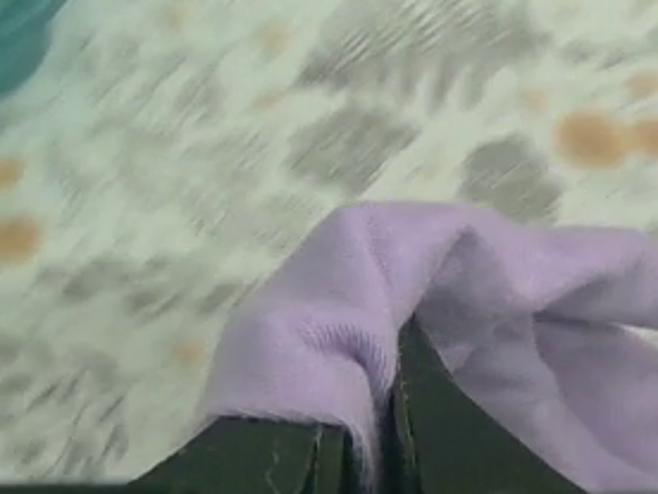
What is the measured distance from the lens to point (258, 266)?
0.476 m

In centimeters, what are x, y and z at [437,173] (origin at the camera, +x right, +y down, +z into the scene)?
(6.0, -4.1, 51.0)

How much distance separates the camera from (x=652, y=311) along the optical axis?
0.170 m

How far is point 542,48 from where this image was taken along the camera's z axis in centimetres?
55.5

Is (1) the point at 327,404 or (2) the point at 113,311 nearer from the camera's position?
(1) the point at 327,404

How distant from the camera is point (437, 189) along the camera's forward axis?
0.505 m

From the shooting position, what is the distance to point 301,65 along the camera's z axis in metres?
0.533

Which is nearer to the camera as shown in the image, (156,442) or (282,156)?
(156,442)

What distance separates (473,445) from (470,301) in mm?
57

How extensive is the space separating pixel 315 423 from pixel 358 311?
0.081ft

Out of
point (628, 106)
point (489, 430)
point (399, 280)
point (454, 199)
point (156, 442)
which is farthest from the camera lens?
point (628, 106)

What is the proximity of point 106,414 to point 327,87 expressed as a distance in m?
0.215

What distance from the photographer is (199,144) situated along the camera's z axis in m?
0.504

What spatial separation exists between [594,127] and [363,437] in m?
0.462

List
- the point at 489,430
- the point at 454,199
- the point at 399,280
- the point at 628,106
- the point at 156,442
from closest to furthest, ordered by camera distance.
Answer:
the point at 489,430, the point at 399,280, the point at 156,442, the point at 454,199, the point at 628,106

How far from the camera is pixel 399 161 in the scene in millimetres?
511

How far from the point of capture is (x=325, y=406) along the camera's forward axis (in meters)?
0.102

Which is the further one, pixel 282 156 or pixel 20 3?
pixel 282 156

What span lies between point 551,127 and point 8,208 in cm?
29.8

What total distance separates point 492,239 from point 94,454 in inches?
12.77

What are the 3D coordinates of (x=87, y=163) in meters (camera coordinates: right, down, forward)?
(-0.125, -0.044, 0.493)

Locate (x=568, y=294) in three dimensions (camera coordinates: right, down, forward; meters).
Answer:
(0.043, 0.008, 0.164)

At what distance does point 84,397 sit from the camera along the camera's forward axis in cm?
43.9
